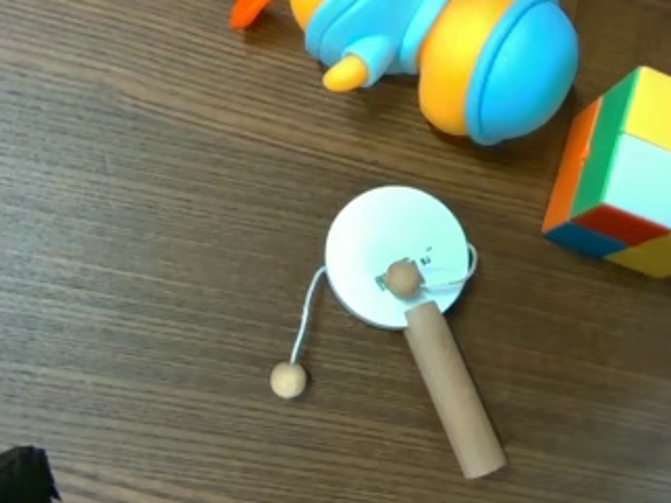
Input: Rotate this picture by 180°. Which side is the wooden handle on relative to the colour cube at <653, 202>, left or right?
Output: right
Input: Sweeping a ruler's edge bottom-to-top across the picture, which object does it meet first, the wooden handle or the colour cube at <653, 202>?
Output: the wooden handle
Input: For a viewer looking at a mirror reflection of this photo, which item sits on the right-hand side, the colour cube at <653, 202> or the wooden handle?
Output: the wooden handle
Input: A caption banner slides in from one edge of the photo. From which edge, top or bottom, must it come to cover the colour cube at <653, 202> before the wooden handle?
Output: top
